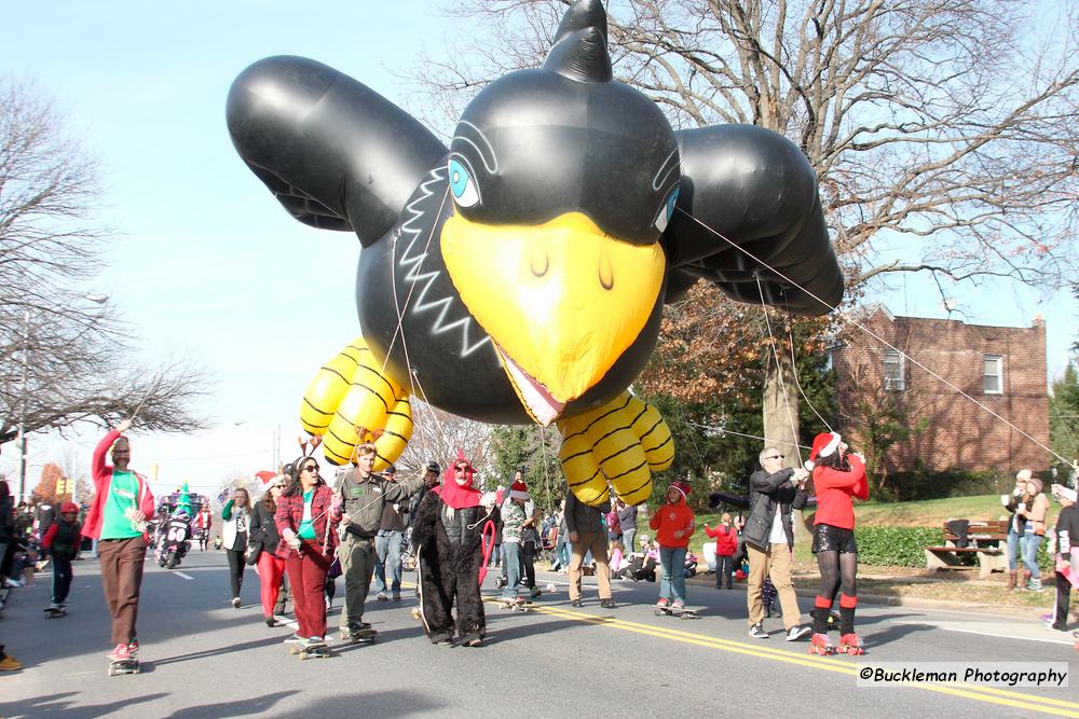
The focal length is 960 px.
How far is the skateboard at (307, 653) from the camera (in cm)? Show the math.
Edge pixels: (290, 653), (329, 652)
True size ≈ 33.1 cm
Size in the image = √((329 - 290)² + (653 - 652)²) = 39 px
Depth = focal length × true size / size in the image = 960 × 33.1 / 39 = 814.8 cm
